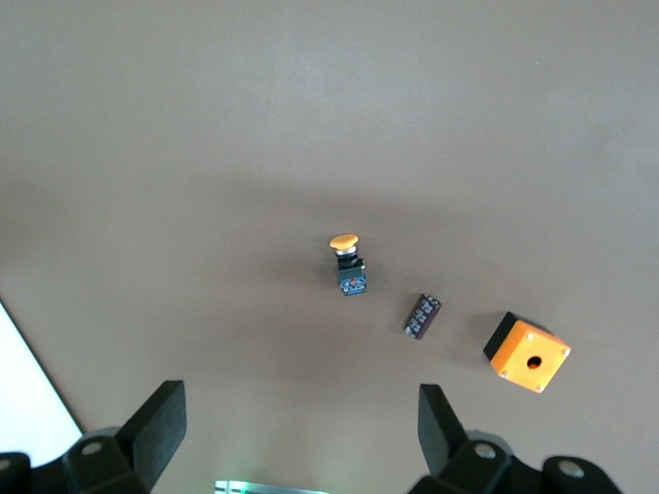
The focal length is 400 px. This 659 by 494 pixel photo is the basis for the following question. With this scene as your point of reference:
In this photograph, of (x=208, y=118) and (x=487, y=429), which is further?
(x=487, y=429)

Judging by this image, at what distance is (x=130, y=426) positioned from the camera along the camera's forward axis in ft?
0.40

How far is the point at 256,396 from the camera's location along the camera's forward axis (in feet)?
2.08

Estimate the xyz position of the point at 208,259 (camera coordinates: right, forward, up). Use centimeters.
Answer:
(-17.7, 57.0, -1.6)

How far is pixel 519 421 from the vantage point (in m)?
0.65

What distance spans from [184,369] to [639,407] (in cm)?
73.2

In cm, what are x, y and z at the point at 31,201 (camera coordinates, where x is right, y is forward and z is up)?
(-41.7, 54.7, 6.6)

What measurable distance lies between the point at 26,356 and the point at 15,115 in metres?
0.35

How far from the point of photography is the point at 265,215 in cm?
55.2

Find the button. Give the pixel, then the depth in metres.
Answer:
(350, 267), 0.545 metres

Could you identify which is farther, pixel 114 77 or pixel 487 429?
pixel 487 429

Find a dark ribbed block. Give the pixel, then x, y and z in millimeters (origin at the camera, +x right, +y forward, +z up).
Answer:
(422, 315), at (129, 568, -95)

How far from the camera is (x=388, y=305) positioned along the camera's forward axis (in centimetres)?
59.0

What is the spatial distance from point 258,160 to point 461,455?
0.48 metres

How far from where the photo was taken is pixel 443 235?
1.836 feet

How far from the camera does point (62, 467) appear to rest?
0.10 m

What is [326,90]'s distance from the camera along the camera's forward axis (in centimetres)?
50.6

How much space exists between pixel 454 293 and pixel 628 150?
0.979 feet

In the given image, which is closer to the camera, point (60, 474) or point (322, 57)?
point (60, 474)
